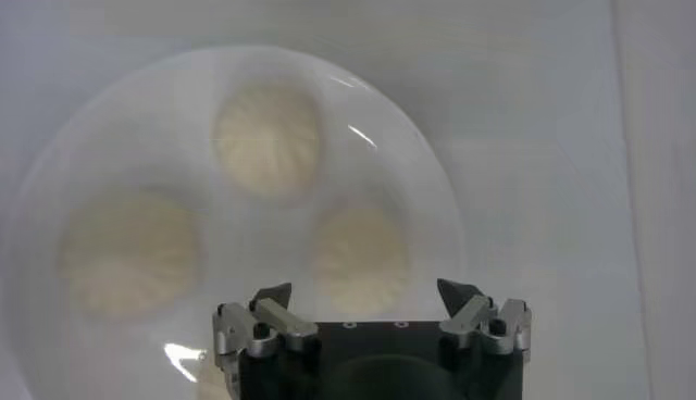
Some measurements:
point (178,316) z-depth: 0.261 metres
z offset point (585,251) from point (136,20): 0.079 metres
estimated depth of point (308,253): 0.285 metres
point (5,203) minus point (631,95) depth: -0.128 metres
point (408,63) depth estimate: 0.320 metres
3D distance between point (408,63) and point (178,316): 0.280 metres
